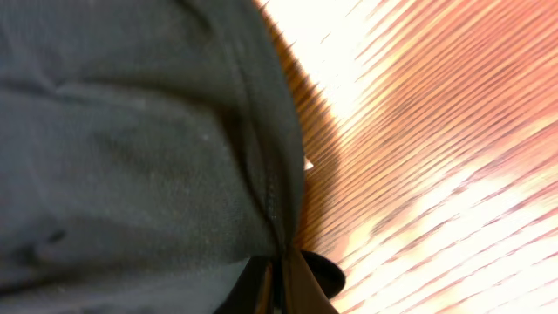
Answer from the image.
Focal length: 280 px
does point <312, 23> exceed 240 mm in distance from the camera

No.

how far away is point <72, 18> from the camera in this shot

About 15.2 cm from the camera.

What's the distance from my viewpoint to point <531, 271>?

14.0 cm or so.

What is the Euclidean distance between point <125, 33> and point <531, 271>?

Roughly 24.2 cm in a straight line.

